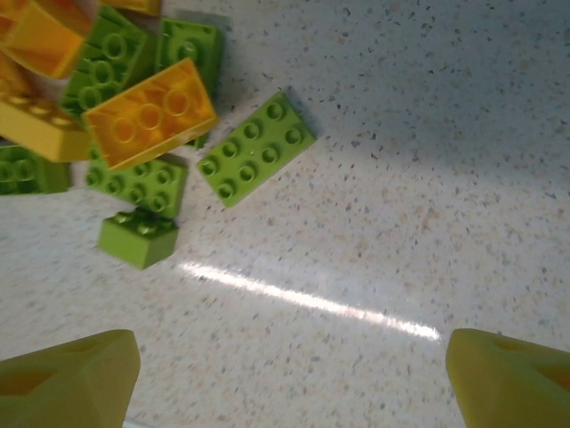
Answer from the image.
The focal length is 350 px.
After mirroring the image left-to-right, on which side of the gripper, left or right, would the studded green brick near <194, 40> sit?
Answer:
right
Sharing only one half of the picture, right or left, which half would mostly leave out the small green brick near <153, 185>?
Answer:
right
